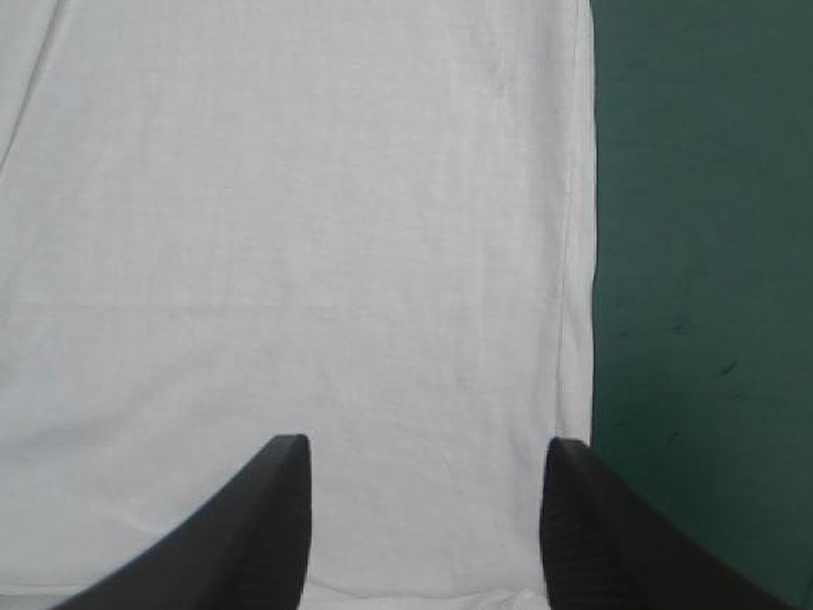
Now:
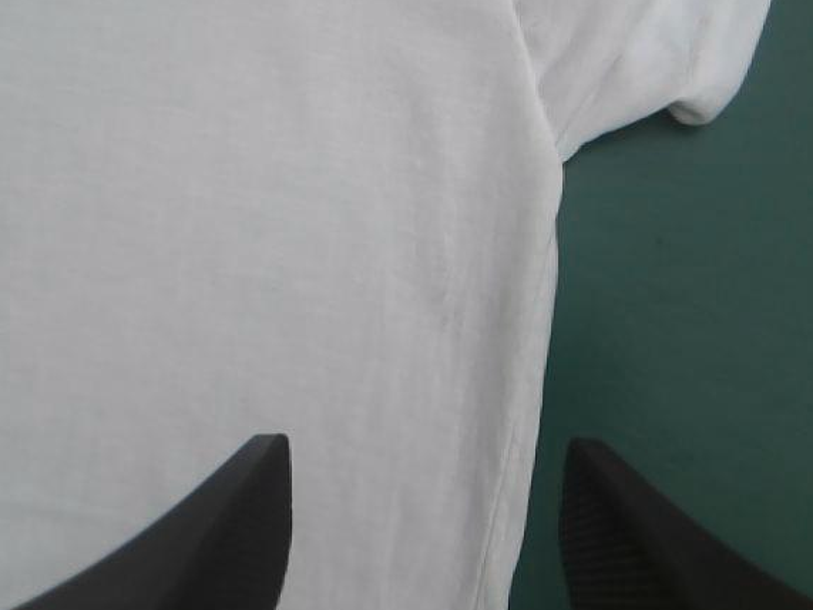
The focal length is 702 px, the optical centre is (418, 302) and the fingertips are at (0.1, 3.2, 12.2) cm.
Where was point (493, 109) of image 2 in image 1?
out of view
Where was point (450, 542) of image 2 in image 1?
[532, 269]
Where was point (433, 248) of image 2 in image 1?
[484, 27]
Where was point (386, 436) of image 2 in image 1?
[464, 193]
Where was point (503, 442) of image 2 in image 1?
[565, 166]
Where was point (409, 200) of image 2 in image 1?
out of view
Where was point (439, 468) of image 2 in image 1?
[513, 210]
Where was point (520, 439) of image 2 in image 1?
[580, 159]
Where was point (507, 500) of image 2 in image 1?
[576, 217]
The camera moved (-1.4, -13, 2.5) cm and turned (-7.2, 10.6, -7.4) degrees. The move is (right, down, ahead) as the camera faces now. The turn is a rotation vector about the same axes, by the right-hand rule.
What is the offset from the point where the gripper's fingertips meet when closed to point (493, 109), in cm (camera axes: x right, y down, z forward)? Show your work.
In image 1: out of view, so can't triangulate
Depth: about 25.8 cm
Right of the camera = (x - centre x) * depth / focal length = (493 - 418) * 25.8 / 702 = 2.8 cm
Down from the camera = (y - centre y) * depth / focal length = (109 - 302) * 25.8 / 702 = -7.1 cm
From the fingertips = (right, down, depth) - fingertips = (2.8, -7.1, 25.8) - (0.1, 3.2, 12.2) = (2.7, -10.3, 13.6) cm
Between the fingers? no
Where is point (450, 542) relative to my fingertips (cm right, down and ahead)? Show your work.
In image 1: (532, 269)
Lens distortion: small
Corrected for the turn = (532, 269) rotated by (7.2, -10.6, 7.4) degrees = (411, 187)
Parallax in y = 187 - 542 = -355 px
Pixels from centre = 187 - 302 = -115 px
Depth = (focal length * move down - pixels from centre * move ahead) / parallax = (702 * (-13) - (-115) * 2.5) / (-355) = (-9126 - (-287.5)) / (-355) = -8838.5 / (-355) = 24.9 cm
Right of the camera = (x - centre x) * depth / focal length = (450 - 418) * 24.9 / 702 = 1.1 cm
Down from the camera = (y - centre y) * depth / focal length = (542 - 302) * 24.9 / 702 = 8.5 cm
From the fingertips = (right, down, depth) - fingertips = (1.1, 8.5, 24.9) - (0.1, 3.2, 12.2) = (1.0, 5.3, 12.7) cm
Between the fingers? no
